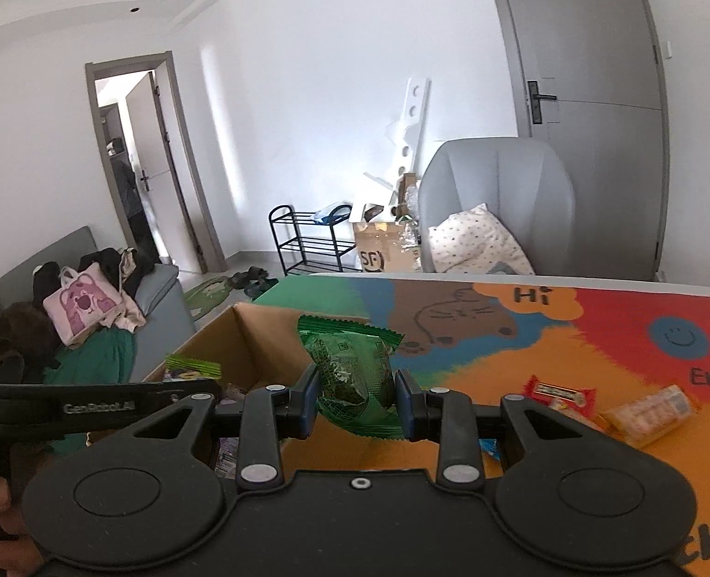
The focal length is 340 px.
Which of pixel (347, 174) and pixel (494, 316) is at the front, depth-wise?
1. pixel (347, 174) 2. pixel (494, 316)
2
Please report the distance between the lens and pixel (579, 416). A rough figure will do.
0.2 meters
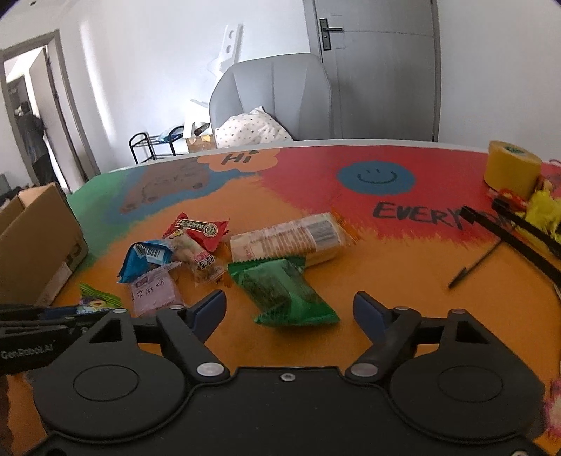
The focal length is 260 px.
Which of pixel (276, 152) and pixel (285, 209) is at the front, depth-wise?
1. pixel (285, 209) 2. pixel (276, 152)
1
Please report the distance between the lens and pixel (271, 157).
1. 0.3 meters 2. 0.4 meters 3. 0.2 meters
2
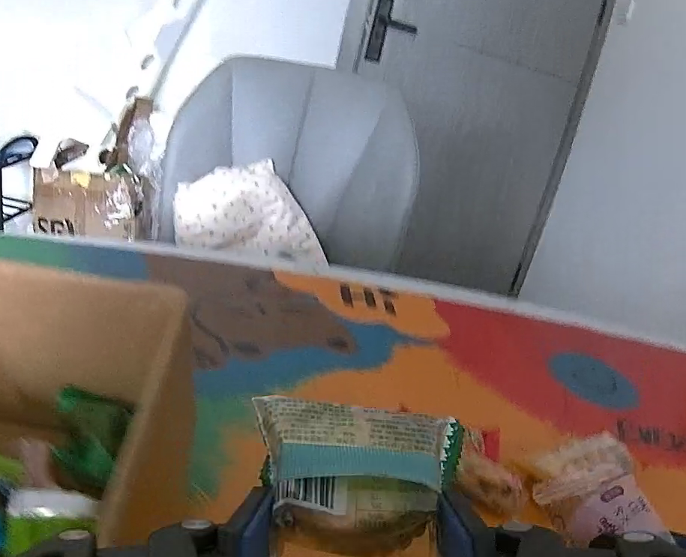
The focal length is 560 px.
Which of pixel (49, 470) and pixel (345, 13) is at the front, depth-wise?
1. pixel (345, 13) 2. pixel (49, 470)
2
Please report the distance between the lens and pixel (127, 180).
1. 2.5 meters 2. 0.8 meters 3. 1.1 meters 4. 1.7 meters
4
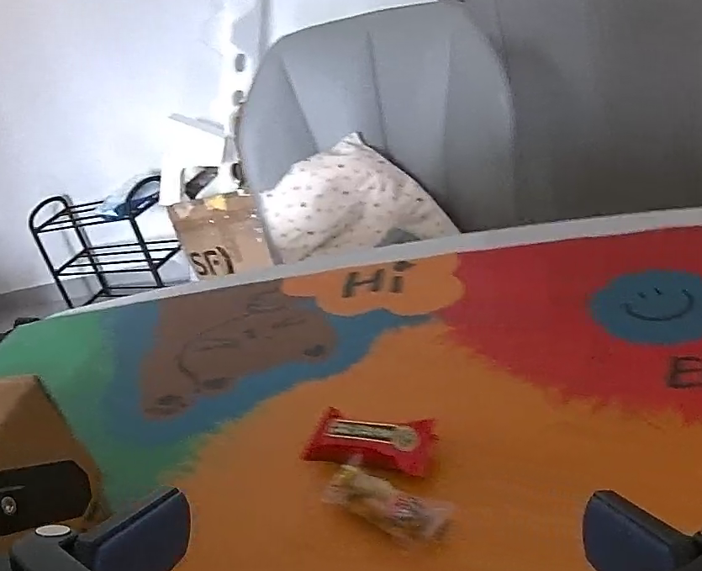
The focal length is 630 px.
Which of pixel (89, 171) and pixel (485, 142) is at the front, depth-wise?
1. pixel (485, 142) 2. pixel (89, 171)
1
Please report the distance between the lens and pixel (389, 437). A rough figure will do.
0.3 meters
